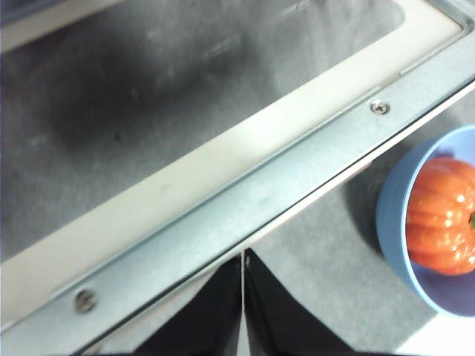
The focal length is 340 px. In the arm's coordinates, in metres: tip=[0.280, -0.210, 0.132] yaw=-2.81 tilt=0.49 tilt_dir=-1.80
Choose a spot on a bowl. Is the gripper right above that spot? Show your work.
Bowl: pixel (449, 294)
Going straight down, the gripper lands at: (200, 230)
Gap right in the picture ≈ 0.183 m
Gap up in the picture ≈ -0.051 m
Picture right, in the arm's axes = (cos(yaw), sin(yaw)) = (cos(-2.81), sin(-2.81)) = (-0.946, -0.326)
Picture up, in the arm's axes = (-sin(yaw), cos(yaw)) = (0.326, -0.946)
Move = gap right * picture right + gap up * picture up = 0.183 * (-0.946, -0.326) + (-0.051) * (0.326, -0.946) = (-0.190, -0.011) m
Goal = tip + move = (0.280, -0.210) + (-0.190, -0.011) = (0.090, -0.221) m
Distance to move = sqrt((-0.190)^2 + (-0.011)^2) = 0.190 m
Lined up (within 0.02 m)? 0.190 >= 0.02, so no
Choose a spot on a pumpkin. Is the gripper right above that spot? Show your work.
Pumpkin: pixel (441, 208)
Going straight down, the gripper lands at: (200, 230)
Gap right in the picture ≈ 0.152 m
Gap up in the picture ≈ 0.014 m
Picture right, in the arm's axes = (cos(yaw), sin(yaw)) = (cos(-2.81), sin(-2.81)) = (-0.946, -0.326)
Picture up, in the arm's axes = (-sin(yaw), cos(yaw)) = (0.326, -0.946)
Move = gap right * picture right + gap up * picture up = 0.152 * (-0.946, -0.326) + 0.014 * (0.326, -0.946) = (-0.139, -0.063) m
Goal = tip + move = (0.280, -0.210) + (-0.139, -0.063) = (0.141, -0.273) m
Distance to move = sqrt((-0.139)^2 + (-0.063)^2) = 0.153 m
Lined up (within 0.02 m)? 0.153 >= 0.02, so no
